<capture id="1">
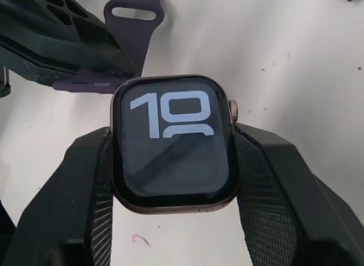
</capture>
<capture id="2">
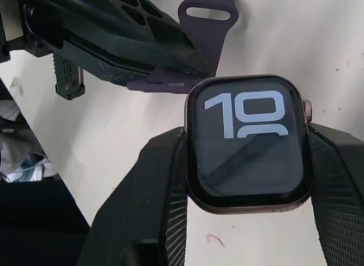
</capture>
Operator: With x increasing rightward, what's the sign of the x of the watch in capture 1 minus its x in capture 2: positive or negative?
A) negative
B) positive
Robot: A
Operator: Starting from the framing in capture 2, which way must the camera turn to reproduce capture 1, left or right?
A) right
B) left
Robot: A
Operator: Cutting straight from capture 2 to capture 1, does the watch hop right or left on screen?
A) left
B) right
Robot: A
